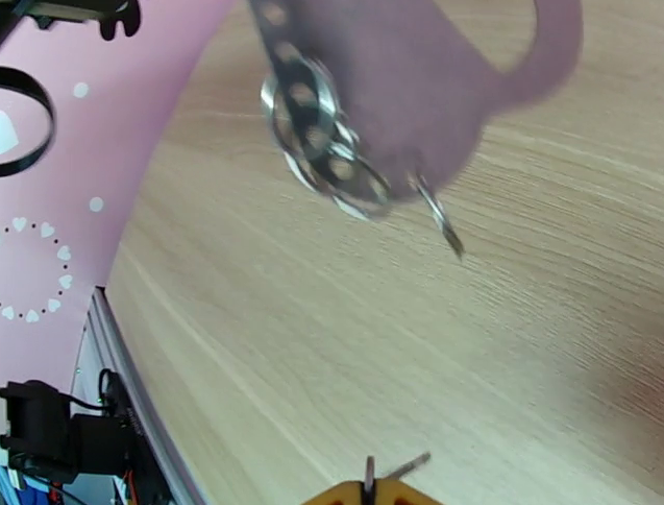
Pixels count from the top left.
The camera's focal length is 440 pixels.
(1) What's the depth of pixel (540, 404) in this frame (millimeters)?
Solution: 143
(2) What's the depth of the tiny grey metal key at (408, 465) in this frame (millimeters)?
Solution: 174
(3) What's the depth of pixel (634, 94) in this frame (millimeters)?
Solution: 142
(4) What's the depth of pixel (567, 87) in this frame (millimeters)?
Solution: 167
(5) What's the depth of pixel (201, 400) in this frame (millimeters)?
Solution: 304
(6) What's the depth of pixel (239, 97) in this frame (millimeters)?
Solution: 395
